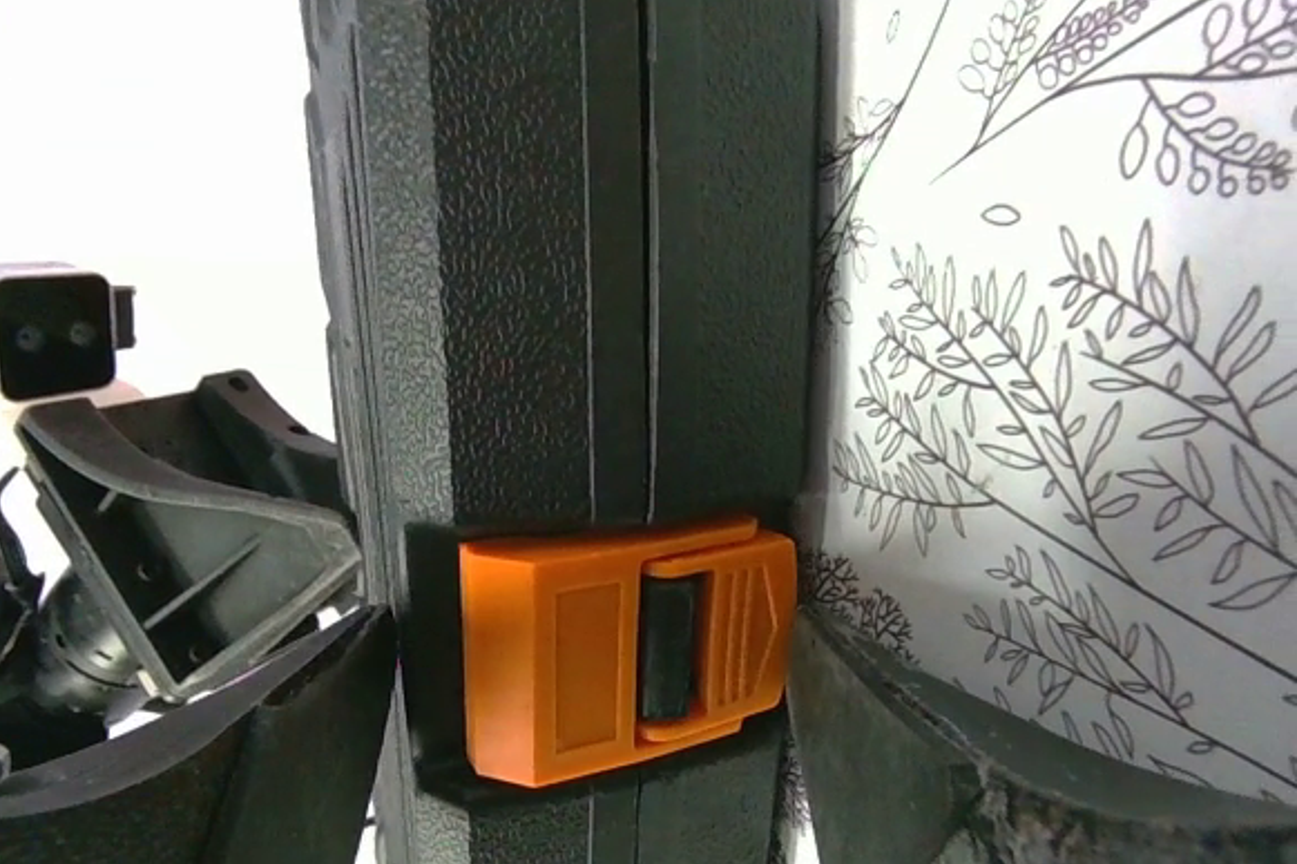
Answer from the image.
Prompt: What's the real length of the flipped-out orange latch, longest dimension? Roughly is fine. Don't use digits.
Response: five centimetres

